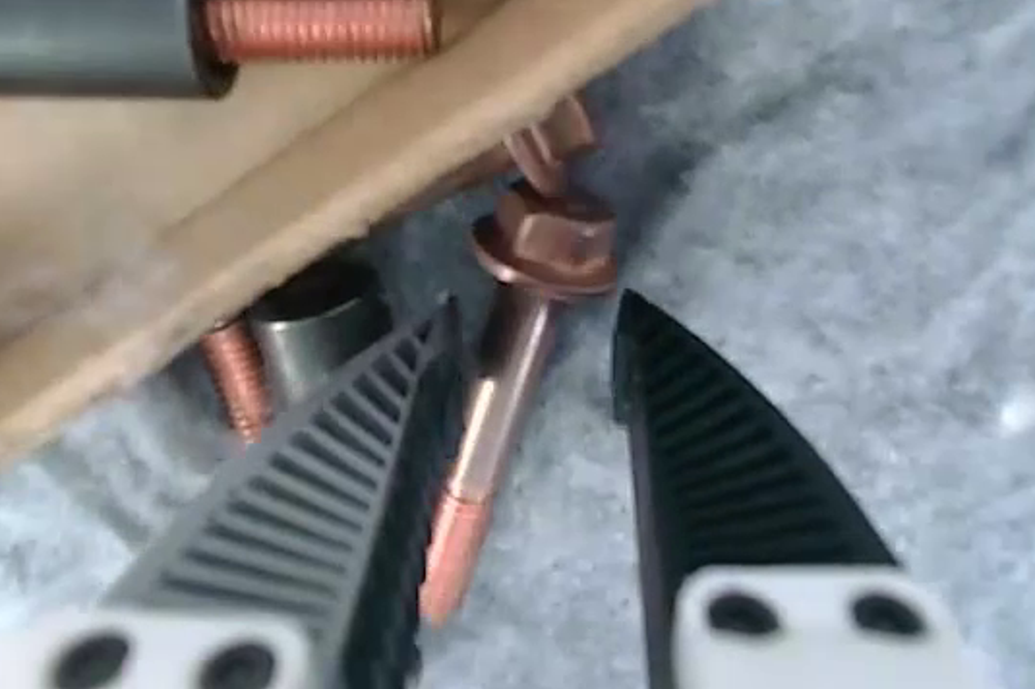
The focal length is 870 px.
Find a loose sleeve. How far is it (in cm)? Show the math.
Location: (314, 320)
Edges: (266, 357), (379, 286)
Size in the image = √((379 − 266)² + (357 − 286)²) = 133 px
Actual size ≈ 1.9 cm
Distance from the camera = focal length × actual size ÷ size in the image = 870 × 1.9 ÷ 133 = 12.4 cm
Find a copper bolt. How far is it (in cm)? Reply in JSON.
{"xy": [494, 413], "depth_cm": 12.7}
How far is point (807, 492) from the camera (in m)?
0.091
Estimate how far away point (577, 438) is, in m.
0.145
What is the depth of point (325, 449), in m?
0.098
